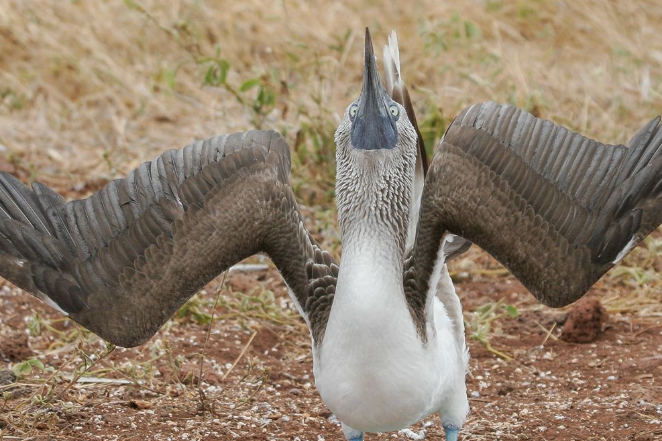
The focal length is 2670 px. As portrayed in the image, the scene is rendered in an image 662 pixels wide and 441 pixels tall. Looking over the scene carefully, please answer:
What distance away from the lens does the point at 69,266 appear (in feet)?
27.4

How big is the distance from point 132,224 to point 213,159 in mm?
409

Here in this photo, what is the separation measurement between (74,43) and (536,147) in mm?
8041

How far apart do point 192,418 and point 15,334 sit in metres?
1.49

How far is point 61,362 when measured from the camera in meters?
10.6

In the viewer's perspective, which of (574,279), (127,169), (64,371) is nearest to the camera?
(574,279)

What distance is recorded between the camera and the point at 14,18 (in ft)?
52.8

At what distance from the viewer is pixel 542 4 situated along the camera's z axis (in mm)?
16383

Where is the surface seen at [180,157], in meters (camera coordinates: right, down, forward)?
(-0.50, -0.21, 8.78)

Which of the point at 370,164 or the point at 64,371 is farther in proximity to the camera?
the point at 64,371

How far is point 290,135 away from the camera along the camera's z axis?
13.3m

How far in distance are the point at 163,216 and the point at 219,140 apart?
0.50 metres

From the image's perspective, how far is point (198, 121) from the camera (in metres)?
14.7

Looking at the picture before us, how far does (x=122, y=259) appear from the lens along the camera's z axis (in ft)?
27.4

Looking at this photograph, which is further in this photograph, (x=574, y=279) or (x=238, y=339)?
(x=238, y=339)

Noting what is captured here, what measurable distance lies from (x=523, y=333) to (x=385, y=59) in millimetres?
2736

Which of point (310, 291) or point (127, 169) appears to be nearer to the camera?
point (310, 291)

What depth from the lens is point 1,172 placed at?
8577mm

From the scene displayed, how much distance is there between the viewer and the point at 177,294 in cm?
817

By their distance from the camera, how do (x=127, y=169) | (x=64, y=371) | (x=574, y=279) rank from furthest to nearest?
(x=127, y=169), (x=64, y=371), (x=574, y=279)

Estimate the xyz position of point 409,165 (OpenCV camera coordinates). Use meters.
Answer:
(0.25, -0.18, 8.54)

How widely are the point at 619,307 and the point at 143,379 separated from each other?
2.39 m

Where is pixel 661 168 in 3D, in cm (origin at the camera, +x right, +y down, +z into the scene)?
(98, -15, 793)
